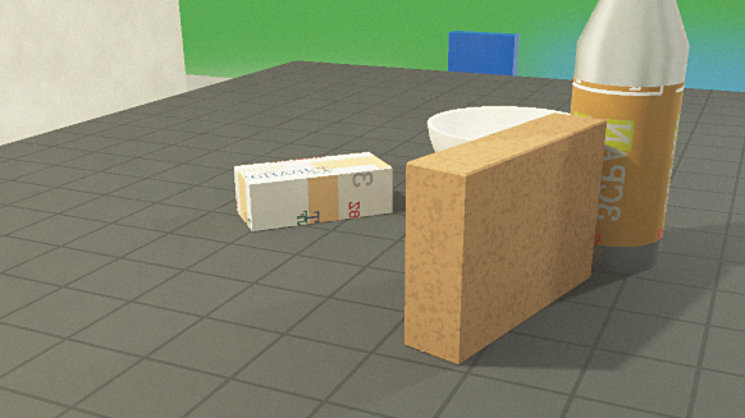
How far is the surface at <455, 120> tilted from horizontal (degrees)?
78°
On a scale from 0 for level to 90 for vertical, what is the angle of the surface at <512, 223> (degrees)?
90°
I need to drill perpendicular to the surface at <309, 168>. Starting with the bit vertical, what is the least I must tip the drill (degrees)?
0°
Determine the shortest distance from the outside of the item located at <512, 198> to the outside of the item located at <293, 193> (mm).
116 mm
